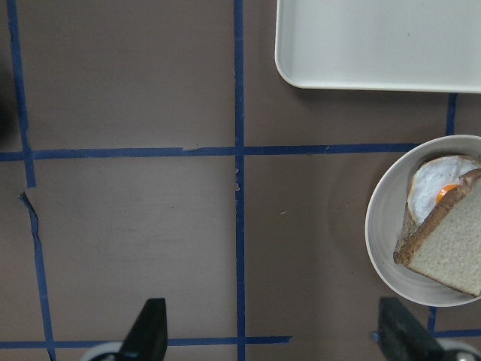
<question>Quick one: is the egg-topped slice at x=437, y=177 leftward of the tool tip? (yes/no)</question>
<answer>No</answer>
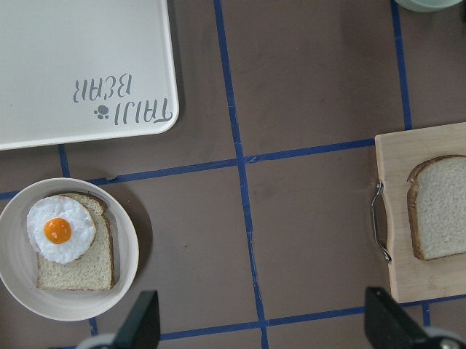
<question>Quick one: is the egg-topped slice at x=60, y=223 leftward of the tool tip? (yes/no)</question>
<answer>Yes</answer>
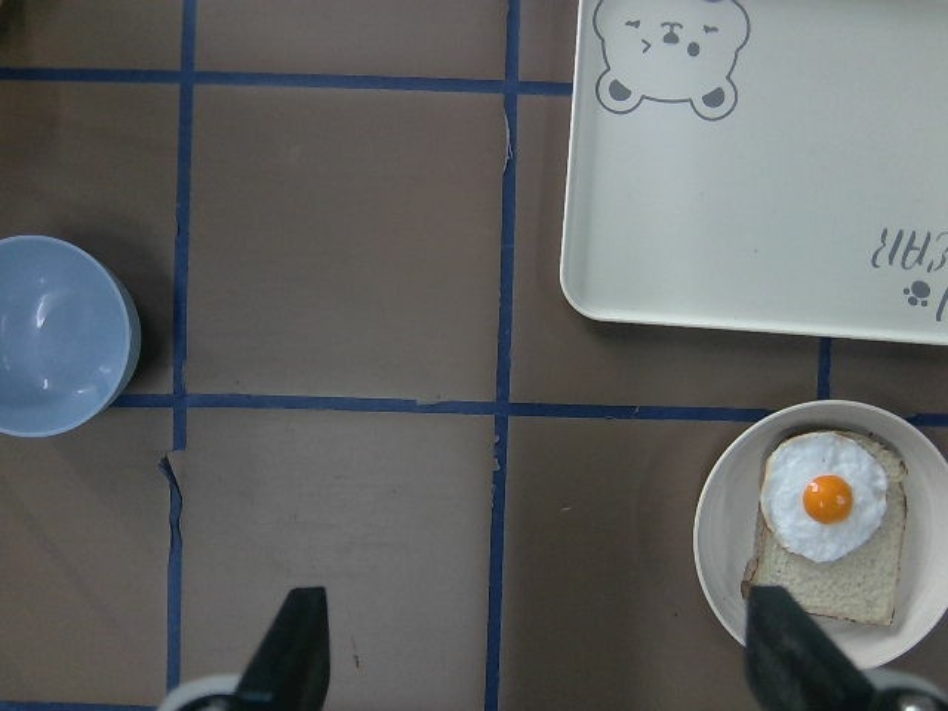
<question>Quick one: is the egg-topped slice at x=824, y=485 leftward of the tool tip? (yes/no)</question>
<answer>No</answer>
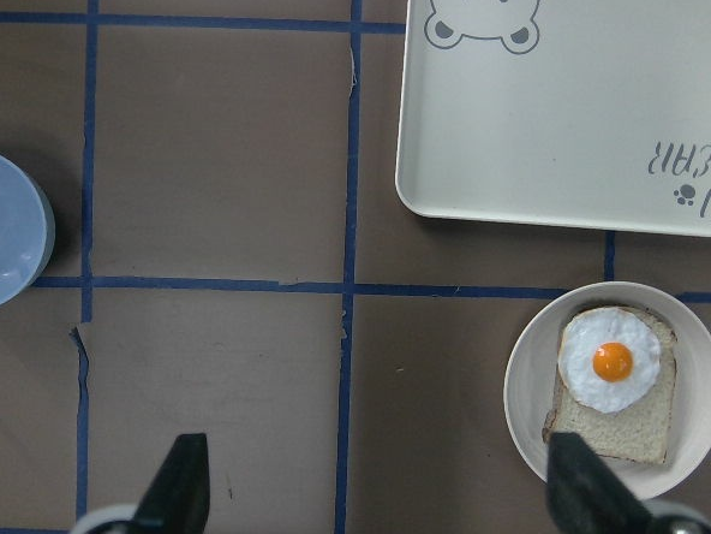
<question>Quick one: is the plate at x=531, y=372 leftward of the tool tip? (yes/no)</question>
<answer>No</answer>
